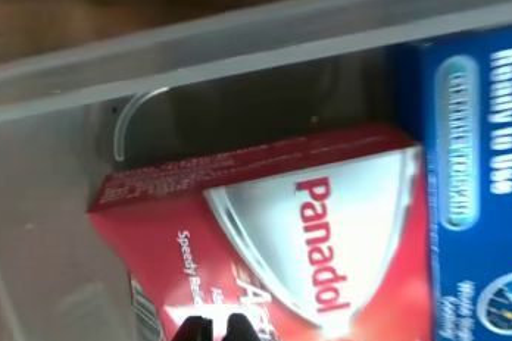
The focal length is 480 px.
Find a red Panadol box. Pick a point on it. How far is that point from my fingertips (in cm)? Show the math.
Where the fingertips would meet: at (199, 338), depth ~ 9.5 cm
Red Panadol box: at (271, 232), depth ~ 12.4 cm
Ahead = object depth - fingertip depth = 12.4 - 9.5 = 2.9 cm
Right of the fingertips ~ 1.8 cm
Down from the fingertips ~ -1.7 cm
Distance = sqrt(ahead**2 + right**2 + down**2) = sqrt(2.9**2 + 1.8**2 + (-1.7)**2) = 3.8 cm
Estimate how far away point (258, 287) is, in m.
0.127
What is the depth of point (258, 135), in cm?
15.3
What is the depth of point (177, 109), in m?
0.152
